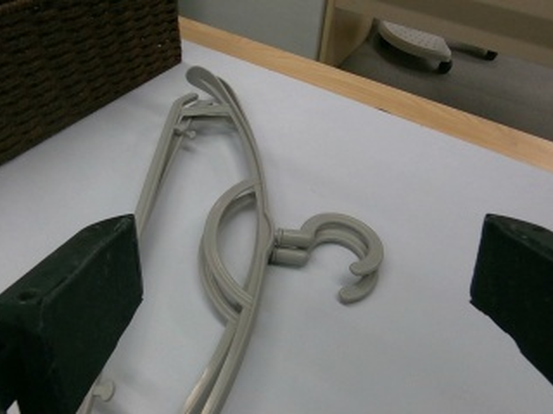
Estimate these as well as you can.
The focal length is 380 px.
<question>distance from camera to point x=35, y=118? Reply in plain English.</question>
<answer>Roughly 34.1 cm from the viewpoint.</answer>
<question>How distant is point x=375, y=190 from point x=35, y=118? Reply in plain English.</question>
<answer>Estimated: 32.0 cm.</answer>
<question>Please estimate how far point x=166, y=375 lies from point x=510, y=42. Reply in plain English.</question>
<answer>approx 143.2 cm</answer>
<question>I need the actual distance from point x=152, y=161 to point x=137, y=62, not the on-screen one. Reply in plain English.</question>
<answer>Just about 16.3 cm.</answer>
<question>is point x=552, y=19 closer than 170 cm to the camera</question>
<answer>Yes.</answer>
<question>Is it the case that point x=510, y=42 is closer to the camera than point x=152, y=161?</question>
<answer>No.</answer>
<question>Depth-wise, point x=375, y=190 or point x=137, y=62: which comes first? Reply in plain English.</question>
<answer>The closer one is point x=375, y=190.</answer>
